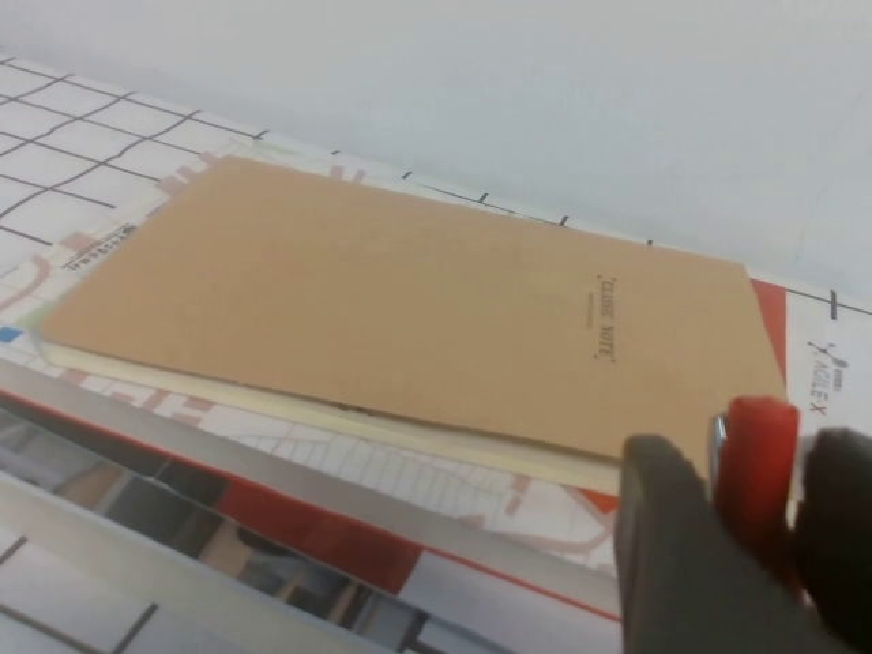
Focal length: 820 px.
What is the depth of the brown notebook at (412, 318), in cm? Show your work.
Physical size: about 21.0 cm
Opposite edges: (113, 255), (777, 396)
Size in pixels = sqrt((777 - 113)^2 + (396 - 255)^2) = 679 px
Depth = focal length * physical size / size in pixels = 820 * 21.0 / 679 = 25.4 cm
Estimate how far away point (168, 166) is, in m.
0.431
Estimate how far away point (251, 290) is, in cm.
25.5
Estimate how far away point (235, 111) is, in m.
0.489
